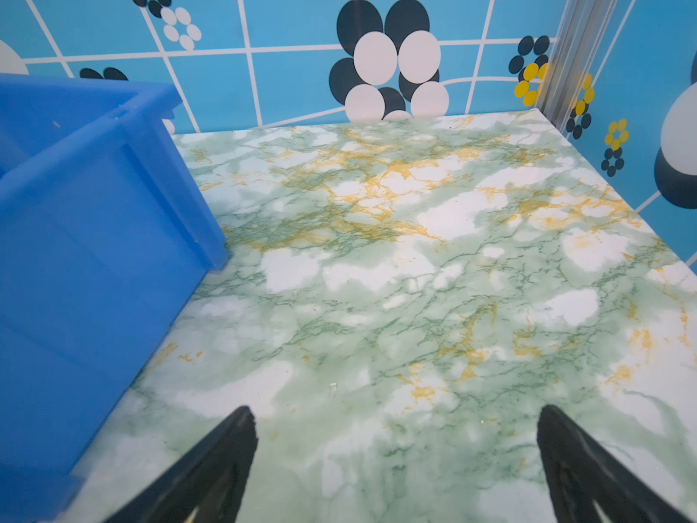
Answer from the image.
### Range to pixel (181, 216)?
From where the picture was taken, pixel (181, 216) is about 7.8 inches away.

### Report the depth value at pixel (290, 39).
The z-distance from the camera to pixel (290, 39) is 14.2 inches.

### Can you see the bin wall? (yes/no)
yes

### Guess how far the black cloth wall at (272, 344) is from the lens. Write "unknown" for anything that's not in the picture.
unknown

